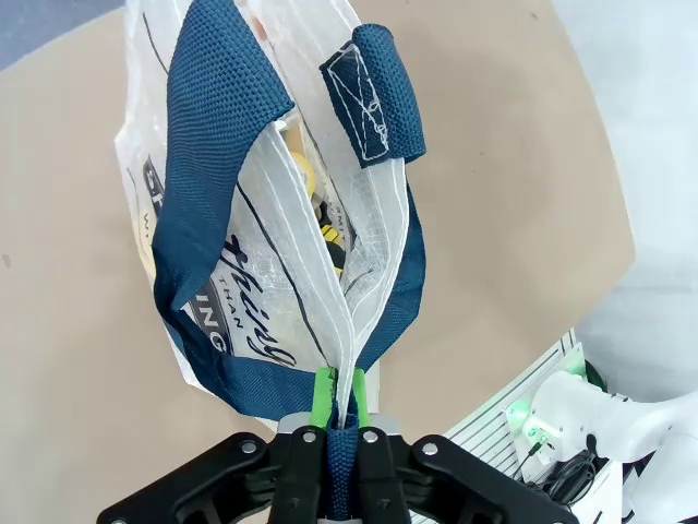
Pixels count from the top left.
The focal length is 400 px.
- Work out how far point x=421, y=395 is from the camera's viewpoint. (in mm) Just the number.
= 442
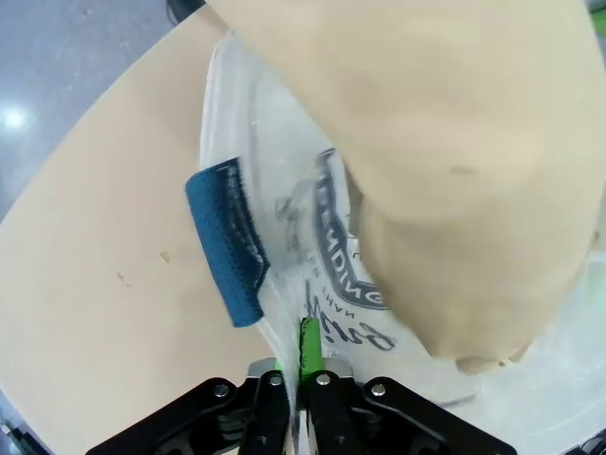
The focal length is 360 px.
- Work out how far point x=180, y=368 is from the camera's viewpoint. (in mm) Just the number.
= 359
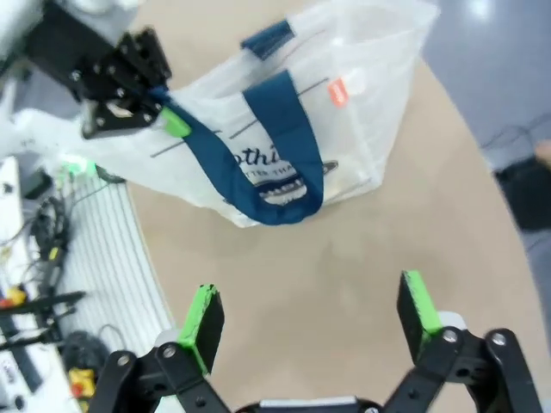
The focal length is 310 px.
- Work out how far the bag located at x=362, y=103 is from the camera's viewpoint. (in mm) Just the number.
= 307
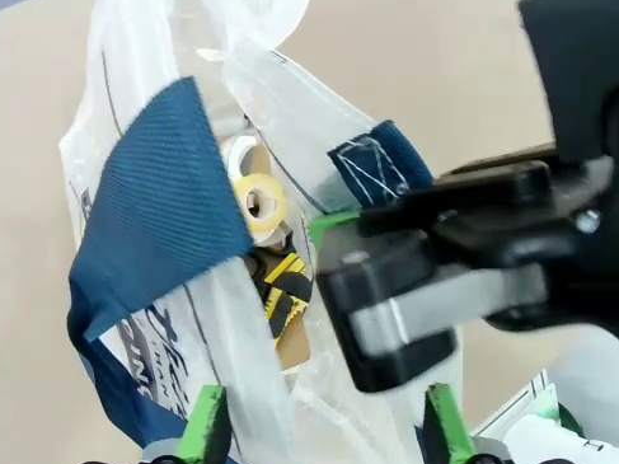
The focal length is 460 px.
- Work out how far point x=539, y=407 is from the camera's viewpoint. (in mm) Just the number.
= 613
